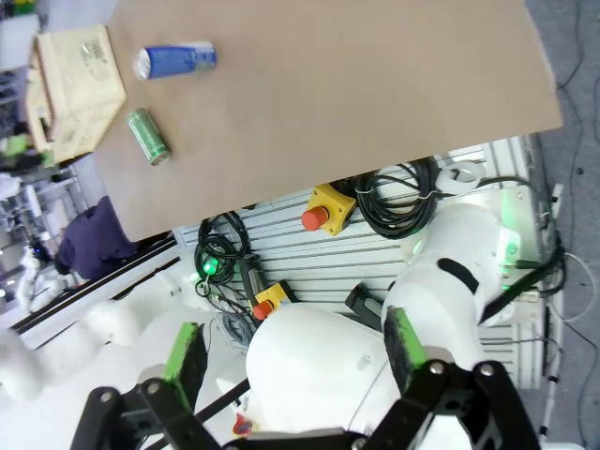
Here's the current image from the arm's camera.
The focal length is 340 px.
Question: Q: distance between point [70, 253] and point [315, 161] (metres)?
Answer: about 2.801 m

Question: Compare point [44, 201] with point [522, 78]: which one is closer to the camera?
Answer: point [522, 78]

Question: what is distance of point [70, 253] to the camera
I need it in metres.
Answer: about 2.444 m

Question: How far do you reckon point [349, 48] is from point [522, 78] (metres)?
Answer: about 0.211 m

Question: I need to know which of point [458, 63] and point [352, 229] is farther from the camera.
Answer: point [352, 229]

Question: How far apart are point [458, 63] and point [352, 229] in real space, point to point (metres)?
Answer: about 0.397 m

Question: What's farther from the viewpoint: point [315, 161] or point [349, 48]?
Answer: point [315, 161]

